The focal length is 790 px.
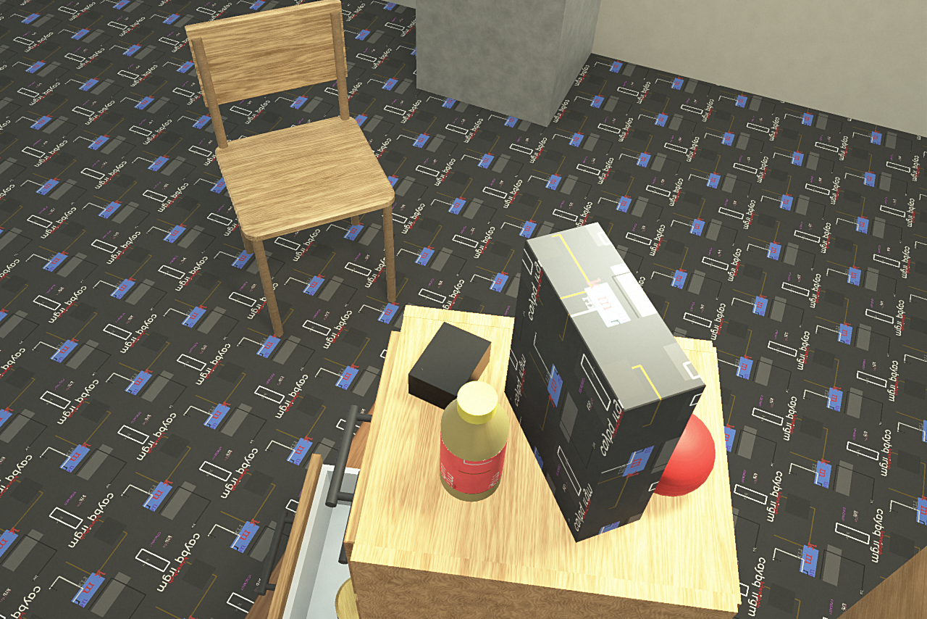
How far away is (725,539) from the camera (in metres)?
0.655

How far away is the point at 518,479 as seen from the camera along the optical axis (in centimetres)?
68.3

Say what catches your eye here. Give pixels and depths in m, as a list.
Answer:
- bottle [473,443]: 0.601 m

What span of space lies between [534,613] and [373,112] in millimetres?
2799

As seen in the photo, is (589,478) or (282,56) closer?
(589,478)

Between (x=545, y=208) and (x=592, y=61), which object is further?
(x=592, y=61)

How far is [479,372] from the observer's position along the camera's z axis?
0.738 m

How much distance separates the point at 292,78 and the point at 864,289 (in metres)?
2.011

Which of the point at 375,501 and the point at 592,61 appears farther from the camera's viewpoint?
the point at 592,61

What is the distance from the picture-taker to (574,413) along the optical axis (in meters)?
0.574

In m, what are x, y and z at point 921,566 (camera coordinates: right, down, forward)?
(0.687, 0.385, 1.187)

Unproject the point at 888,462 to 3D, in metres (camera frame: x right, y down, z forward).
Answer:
(1.234, 0.444, 2.297)

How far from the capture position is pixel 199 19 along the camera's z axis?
3609 millimetres

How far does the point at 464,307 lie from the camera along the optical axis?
2603mm

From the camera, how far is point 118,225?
9.125 feet

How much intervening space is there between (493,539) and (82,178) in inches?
109.05

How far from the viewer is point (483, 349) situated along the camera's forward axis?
2.392ft

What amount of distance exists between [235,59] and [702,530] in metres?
1.935
